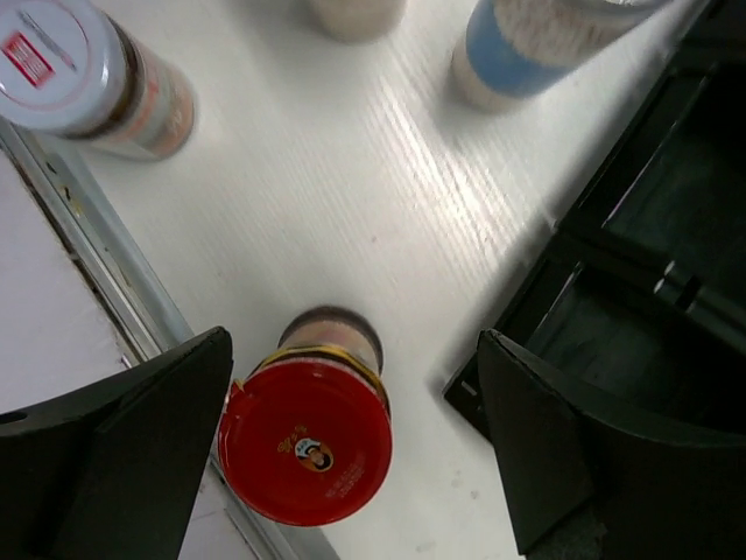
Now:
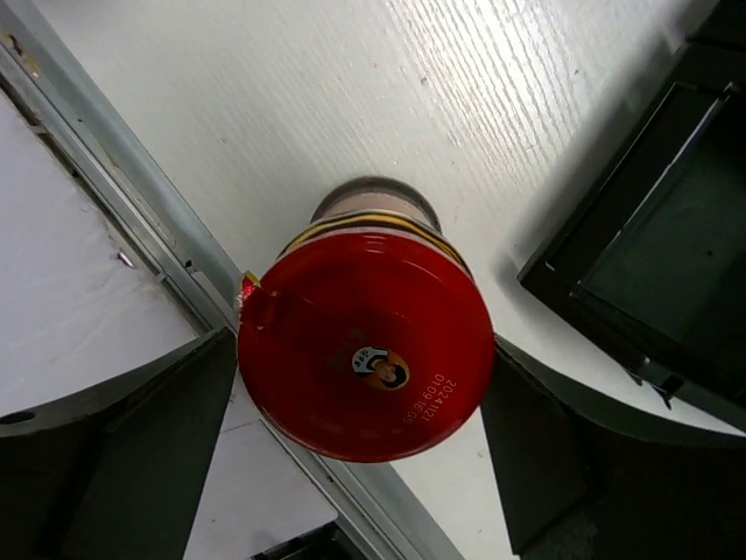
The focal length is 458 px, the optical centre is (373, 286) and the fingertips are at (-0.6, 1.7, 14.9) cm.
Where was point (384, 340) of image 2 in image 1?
[319, 435]
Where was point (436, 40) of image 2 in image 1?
[384, 212]
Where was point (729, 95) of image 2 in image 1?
[579, 270]
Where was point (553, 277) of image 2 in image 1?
[466, 394]
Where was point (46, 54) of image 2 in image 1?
[89, 201]
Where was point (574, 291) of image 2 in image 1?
[481, 405]
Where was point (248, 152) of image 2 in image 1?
[237, 284]
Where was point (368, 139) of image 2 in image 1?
[331, 279]
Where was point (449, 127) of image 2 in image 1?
[393, 274]
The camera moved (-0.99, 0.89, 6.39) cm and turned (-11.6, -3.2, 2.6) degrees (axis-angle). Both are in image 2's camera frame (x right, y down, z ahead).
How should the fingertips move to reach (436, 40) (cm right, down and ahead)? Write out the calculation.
Match in image 1: (384, 212)
Lens distortion: small
Corrected for the turn = (384, 212) rotated by (11.6, 3.2, -2.6) degrees = (405, 111)
Parallax in y = 111 - 40 = 71 px
Pixels from centre = 111 - 286 = -175 px
Depth = (focal length * move down - pixels from centre * move ahead) / parallax = (458 * 0.89 - (-175) * 6.39) / 71 = (407.62 - (-1118.25)) / 71 = 1525.87 / 71 = 21.5 cm
Right of the camera: about 3.0 cm
Down from the camera: about -11.7 cm
Offset = (right, down, depth) - fingertips = (3.0, -11.7, 21.5) - (-0.6, 1.7, 14.9) = (3.6, -13.4, 6.6) cm
Between the fingers? no
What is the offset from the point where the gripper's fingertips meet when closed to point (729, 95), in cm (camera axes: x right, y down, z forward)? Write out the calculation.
Match in image 1: (579, 270)
Lens distortion: small
Corrected for the turn = (579, 270) rotated by (11.6, 3.2, -2.6) degrees = (614, 163)
Parallax in x = 614 - 729 = -115 px
Pixels from centre = 614 - 373 = 241 px
Depth = (focal length * move right - pixels from centre * move ahead) / parallax = (458 * (-0.99) - 241 * 6.39) / (-115) = (-453.42 - 1539.99) / (-115) = -1993.41 / (-115) = 17.3 cm
Right of the camera: about 13.6 cm
Down from the camera: about -7.3 cm
Offset = (right, down, depth) - fingertips = (13.6, -7.3, 17.3) - (-0.6, 1.7, 14.9) = (14.2, -9.0, 2.4) cm
Between the fingers? no
